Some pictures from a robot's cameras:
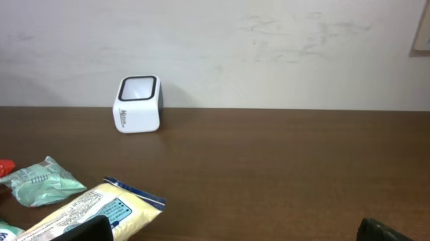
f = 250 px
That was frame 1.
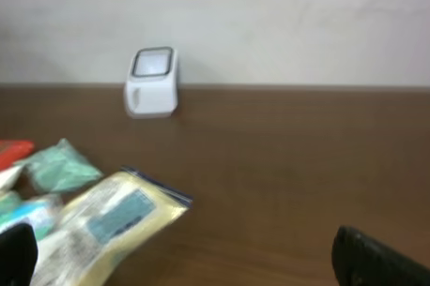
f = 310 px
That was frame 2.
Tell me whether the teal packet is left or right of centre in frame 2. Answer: left
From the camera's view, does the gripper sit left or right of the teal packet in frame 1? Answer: right
